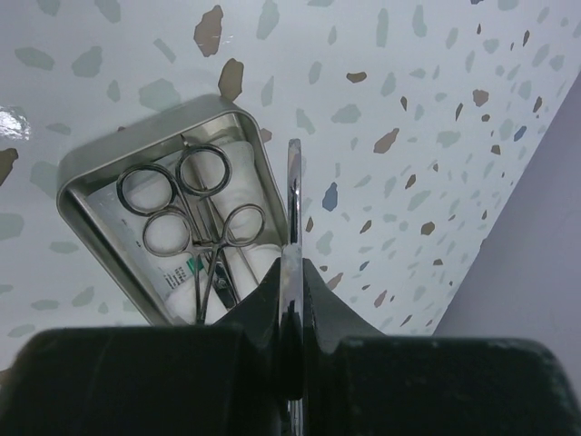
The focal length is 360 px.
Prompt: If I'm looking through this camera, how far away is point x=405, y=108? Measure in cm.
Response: Close to 23.5 centimeters.

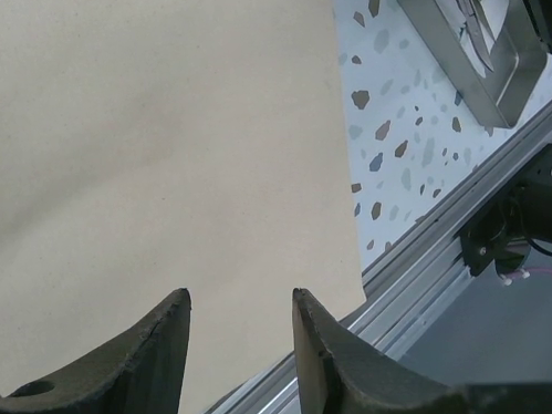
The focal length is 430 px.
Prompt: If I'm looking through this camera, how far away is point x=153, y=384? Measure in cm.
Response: Close to 8.9 centimeters.

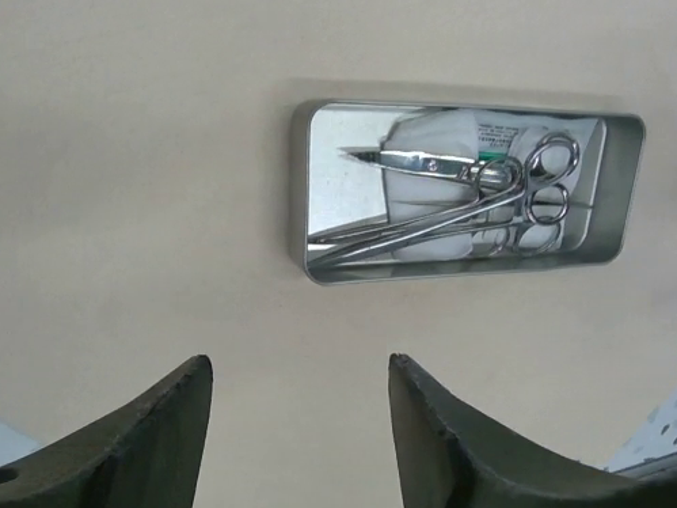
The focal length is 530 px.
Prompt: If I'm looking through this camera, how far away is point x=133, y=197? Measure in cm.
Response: Close to 24.4 centimeters.

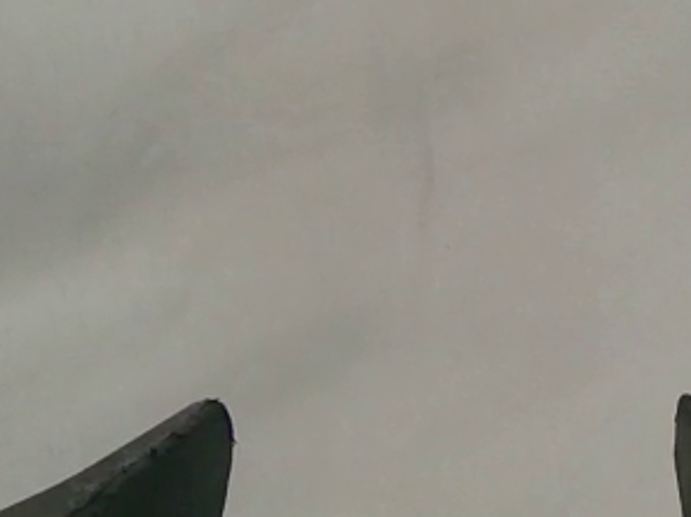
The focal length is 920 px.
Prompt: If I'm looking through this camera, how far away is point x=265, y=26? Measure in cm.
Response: Close to 26.1 centimeters.

